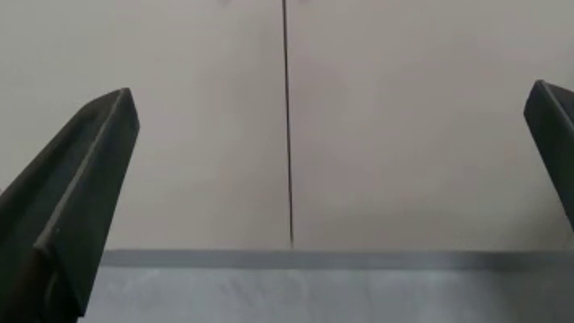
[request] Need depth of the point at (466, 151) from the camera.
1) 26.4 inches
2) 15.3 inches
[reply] 1)
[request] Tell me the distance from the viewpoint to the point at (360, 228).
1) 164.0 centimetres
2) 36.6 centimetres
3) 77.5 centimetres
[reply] 3)
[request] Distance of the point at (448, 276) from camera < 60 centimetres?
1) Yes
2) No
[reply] 2)
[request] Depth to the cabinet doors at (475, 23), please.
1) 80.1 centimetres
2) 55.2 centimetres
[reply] 2)
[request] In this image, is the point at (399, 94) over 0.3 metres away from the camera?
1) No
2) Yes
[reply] 2)
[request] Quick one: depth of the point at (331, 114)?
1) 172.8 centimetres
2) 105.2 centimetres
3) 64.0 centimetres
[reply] 3)
